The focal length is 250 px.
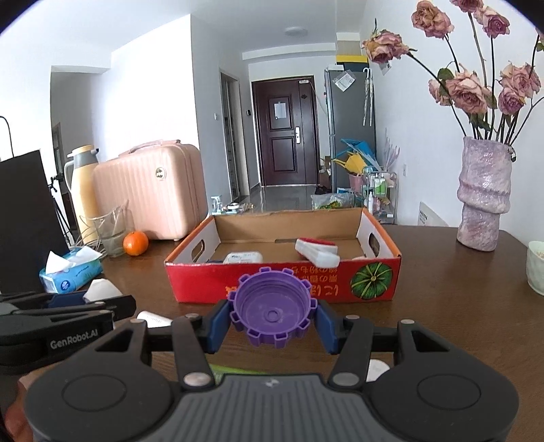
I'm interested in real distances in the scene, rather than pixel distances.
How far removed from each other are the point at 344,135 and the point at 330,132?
0.172 metres

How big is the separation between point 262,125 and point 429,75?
3935 mm

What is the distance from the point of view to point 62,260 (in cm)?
36.0

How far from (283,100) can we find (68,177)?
14.472 ft

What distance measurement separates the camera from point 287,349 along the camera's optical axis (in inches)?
10.76

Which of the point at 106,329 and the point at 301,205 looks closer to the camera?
the point at 106,329

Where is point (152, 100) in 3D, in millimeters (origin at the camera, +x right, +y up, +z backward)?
(-1471, 1762, -2457)

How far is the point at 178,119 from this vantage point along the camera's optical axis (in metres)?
2.516

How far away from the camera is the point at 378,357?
0.241m

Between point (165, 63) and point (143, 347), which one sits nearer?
point (143, 347)

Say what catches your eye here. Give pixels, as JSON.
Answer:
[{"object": "small white packet", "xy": [243, 257]}]

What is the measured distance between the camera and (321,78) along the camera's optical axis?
12.473 ft

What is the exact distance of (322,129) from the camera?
167.29 inches

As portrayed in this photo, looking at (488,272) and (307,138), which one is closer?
(488,272)

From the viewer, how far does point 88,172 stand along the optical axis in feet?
1.955

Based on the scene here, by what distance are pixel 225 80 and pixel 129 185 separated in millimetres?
3602

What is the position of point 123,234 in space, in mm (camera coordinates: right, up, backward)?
(-378, 29, -561)

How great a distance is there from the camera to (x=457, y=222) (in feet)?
2.913
